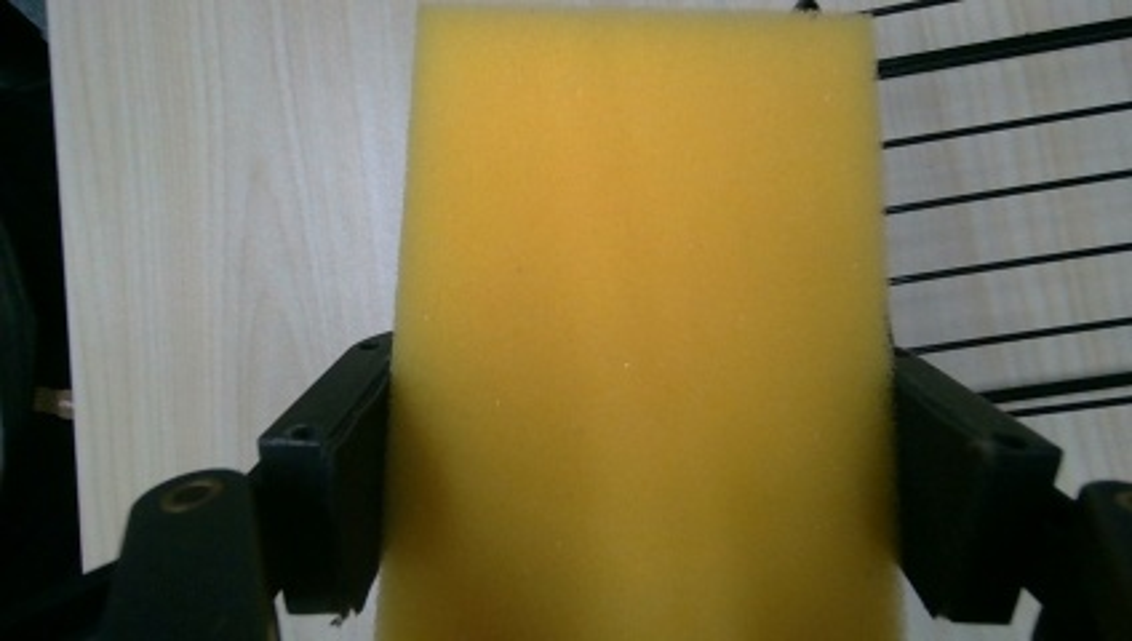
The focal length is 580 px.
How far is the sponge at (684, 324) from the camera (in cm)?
7.1
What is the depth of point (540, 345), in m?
0.068
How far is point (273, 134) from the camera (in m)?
0.195
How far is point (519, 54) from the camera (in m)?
0.071
